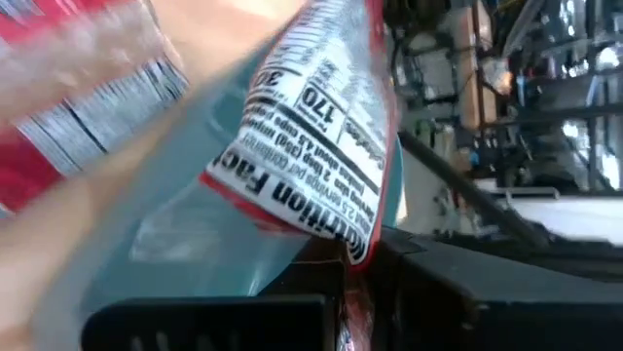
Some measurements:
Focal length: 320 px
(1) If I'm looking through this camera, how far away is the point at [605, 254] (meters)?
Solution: 0.390 m
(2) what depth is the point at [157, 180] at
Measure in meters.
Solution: 0.238 m
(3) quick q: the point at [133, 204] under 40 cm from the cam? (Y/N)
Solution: Y
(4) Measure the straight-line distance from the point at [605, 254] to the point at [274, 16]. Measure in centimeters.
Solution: 49.8 cm
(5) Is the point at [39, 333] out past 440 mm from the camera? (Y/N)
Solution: N
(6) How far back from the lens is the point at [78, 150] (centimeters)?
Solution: 20.1 cm
